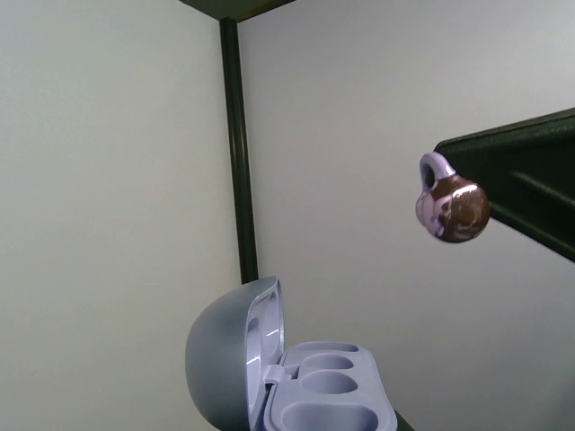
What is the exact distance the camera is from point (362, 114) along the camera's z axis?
0.741 metres

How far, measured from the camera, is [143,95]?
0.732 metres

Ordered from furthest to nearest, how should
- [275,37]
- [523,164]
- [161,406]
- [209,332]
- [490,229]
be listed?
[275,37]
[161,406]
[490,229]
[523,164]
[209,332]

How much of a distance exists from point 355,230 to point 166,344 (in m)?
0.414

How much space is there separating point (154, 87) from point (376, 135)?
423 millimetres

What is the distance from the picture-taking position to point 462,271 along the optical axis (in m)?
0.654

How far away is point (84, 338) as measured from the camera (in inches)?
24.53

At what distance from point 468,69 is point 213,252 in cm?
60.4

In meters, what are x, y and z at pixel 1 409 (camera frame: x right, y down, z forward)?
(-0.363, 0.247, 0.533)

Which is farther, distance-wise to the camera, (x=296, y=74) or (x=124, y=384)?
(x=296, y=74)

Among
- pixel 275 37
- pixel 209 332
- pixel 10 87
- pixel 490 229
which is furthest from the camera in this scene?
pixel 275 37

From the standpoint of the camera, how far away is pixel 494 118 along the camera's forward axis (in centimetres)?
60.6

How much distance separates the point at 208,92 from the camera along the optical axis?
86.4 cm

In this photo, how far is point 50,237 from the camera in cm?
59.3

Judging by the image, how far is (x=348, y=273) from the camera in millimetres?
788

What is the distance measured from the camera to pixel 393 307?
0.735 meters

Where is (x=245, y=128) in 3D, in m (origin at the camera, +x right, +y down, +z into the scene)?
(-0.093, -0.198, 0.910)

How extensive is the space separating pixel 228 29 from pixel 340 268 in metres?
0.587

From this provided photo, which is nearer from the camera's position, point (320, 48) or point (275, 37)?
point (320, 48)

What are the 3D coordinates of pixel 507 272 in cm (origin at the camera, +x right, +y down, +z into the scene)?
(36.4, 9.5, 61.1)

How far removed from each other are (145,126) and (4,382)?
439 millimetres

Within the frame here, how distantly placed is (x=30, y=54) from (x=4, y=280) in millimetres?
314
